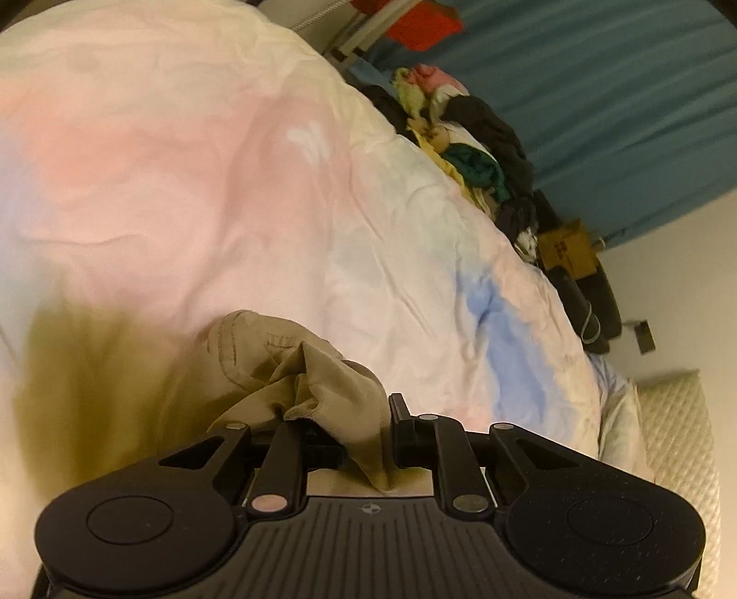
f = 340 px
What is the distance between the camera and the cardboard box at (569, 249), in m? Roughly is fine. Maybe 1.49 m.
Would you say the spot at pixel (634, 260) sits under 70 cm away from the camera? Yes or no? No.
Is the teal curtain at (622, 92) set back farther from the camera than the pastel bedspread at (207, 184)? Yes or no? Yes.
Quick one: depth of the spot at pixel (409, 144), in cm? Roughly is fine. It's about 50 cm away.
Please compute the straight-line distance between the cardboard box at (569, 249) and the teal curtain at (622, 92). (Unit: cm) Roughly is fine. Approximately 87 cm.
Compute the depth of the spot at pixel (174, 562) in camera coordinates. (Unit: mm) Roughly 40 mm from the viewpoint.
